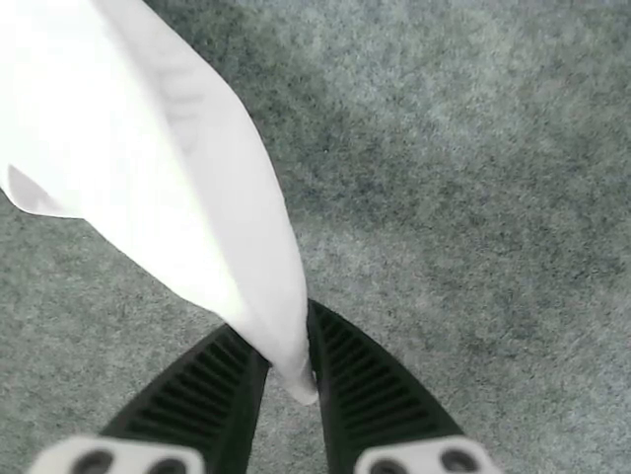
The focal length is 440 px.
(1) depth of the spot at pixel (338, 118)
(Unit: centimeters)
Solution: About 17.1 cm.
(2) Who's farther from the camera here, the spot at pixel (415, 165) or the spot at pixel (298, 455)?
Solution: The spot at pixel (298, 455).
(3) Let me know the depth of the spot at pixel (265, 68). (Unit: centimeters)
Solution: About 16.4 cm.
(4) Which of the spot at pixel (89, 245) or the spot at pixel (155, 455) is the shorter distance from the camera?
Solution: The spot at pixel (155, 455).
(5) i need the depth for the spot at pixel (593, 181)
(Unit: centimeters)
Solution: About 18.3 cm.
